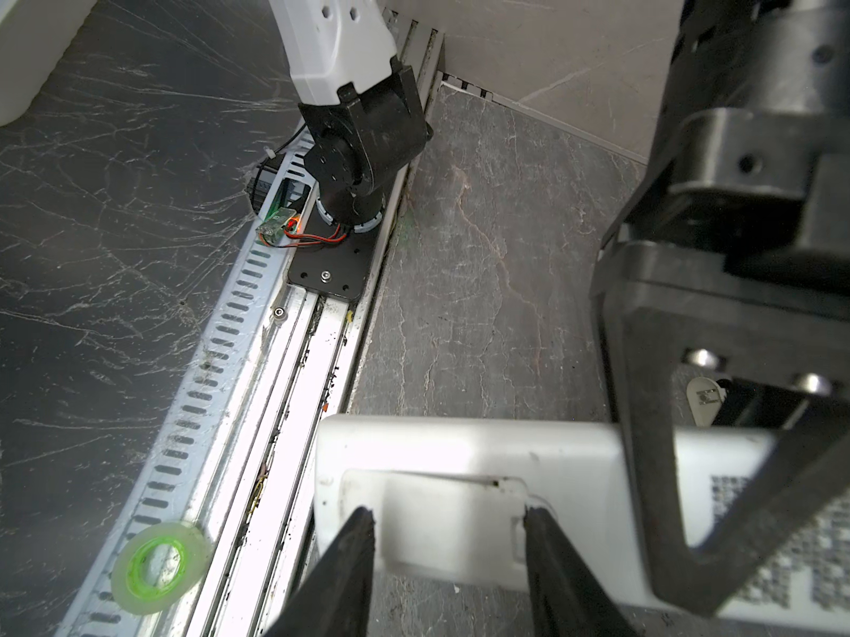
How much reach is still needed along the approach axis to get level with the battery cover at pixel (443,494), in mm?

14mm more.

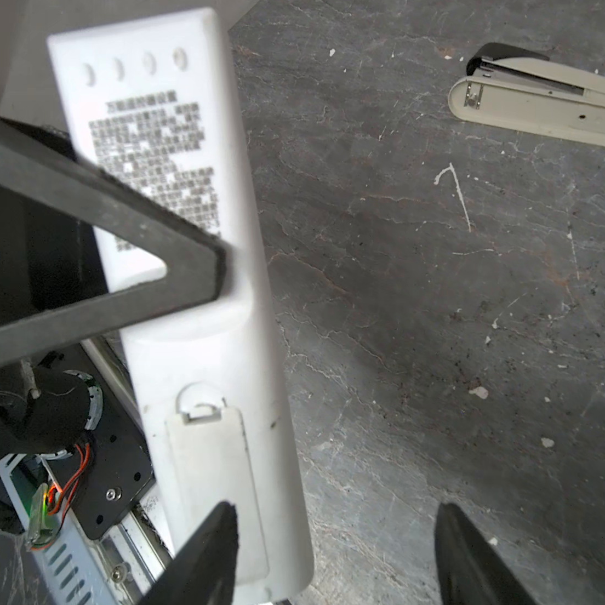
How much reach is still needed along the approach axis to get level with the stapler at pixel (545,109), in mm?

295mm more.

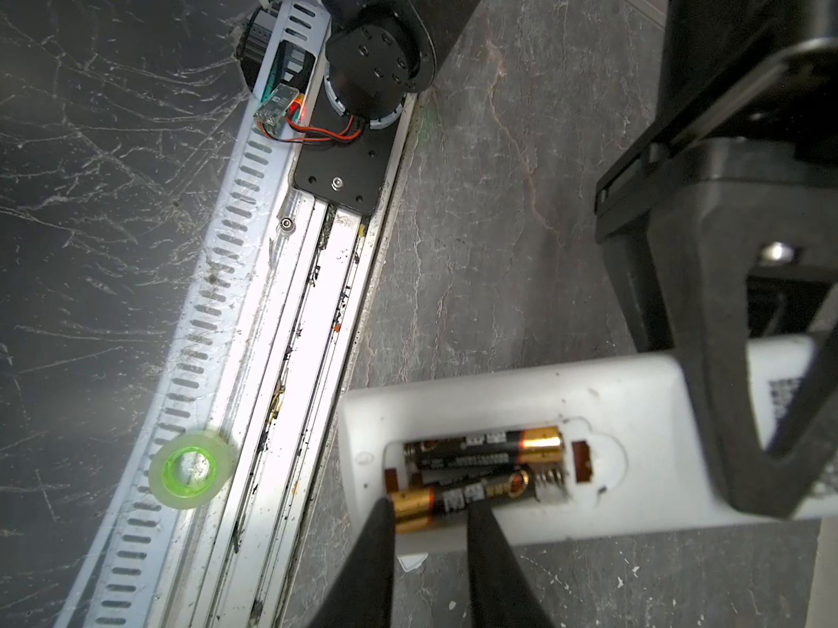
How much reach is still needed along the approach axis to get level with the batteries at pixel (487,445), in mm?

13mm more.

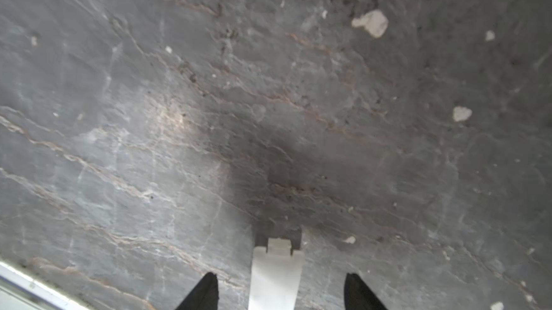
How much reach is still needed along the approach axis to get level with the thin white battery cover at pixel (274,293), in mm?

6mm more.

